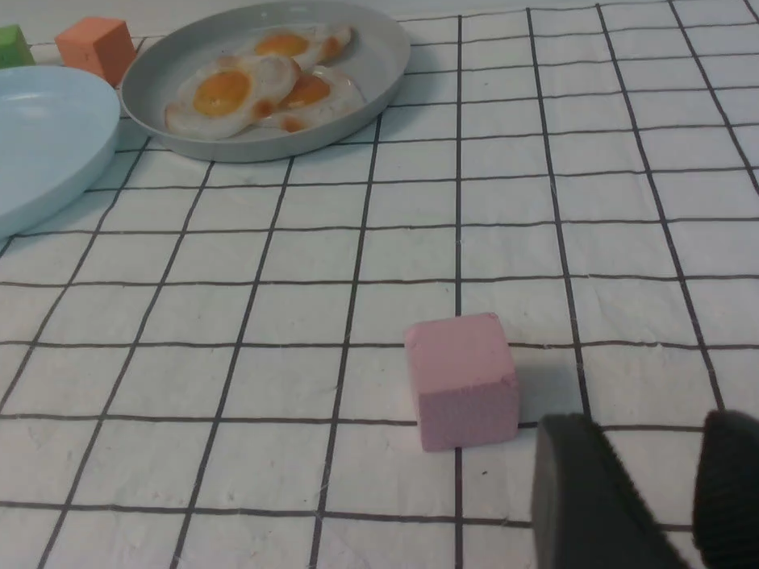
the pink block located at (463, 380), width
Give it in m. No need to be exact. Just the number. 0.04
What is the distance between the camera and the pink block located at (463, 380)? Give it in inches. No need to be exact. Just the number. 10
